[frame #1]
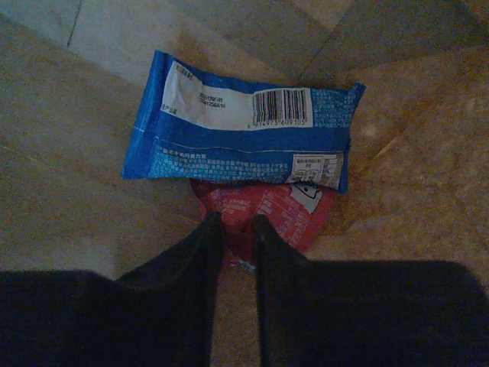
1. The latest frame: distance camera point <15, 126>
132 mm
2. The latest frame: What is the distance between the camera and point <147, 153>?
133 mm
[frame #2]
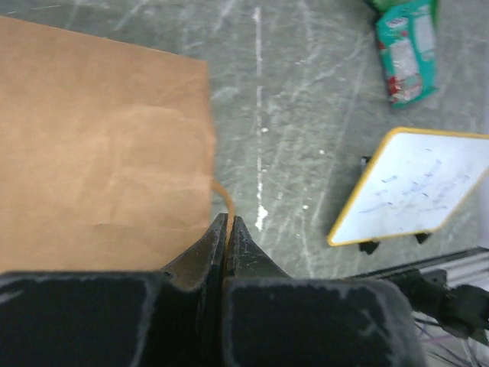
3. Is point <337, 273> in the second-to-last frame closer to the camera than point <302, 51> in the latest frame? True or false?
True
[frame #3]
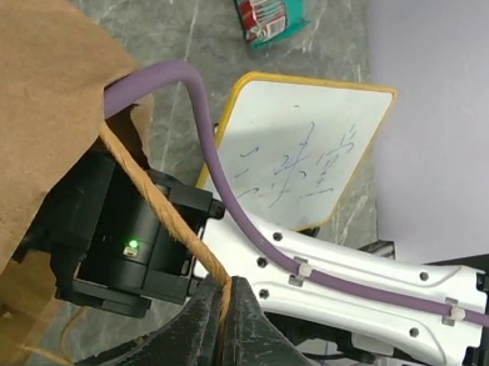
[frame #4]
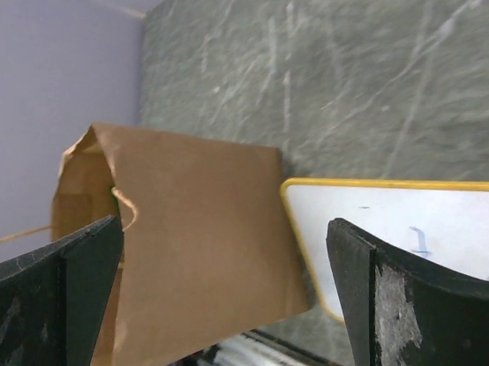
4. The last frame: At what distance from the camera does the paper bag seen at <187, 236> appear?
355 mm
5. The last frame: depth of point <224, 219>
404 mm
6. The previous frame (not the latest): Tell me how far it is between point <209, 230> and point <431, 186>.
684 mm
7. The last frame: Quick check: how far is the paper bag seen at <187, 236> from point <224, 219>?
61 mm
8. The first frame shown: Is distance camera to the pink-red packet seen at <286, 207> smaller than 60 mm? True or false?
False
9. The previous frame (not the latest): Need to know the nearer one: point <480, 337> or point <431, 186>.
Point <480, 337>
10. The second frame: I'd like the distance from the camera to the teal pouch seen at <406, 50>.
514 mm
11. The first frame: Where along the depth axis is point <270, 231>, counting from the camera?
113 mm
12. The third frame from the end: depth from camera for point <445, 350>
782 mm
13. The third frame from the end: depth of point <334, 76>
497 mm
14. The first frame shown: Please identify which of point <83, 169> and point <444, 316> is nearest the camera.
Point <444, 316>
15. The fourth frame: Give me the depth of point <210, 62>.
711 mm
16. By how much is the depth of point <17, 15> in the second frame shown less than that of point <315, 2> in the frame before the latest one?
431 mm
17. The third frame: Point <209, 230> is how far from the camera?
274 mm
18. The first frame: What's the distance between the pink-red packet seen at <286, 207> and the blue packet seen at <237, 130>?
43 mm
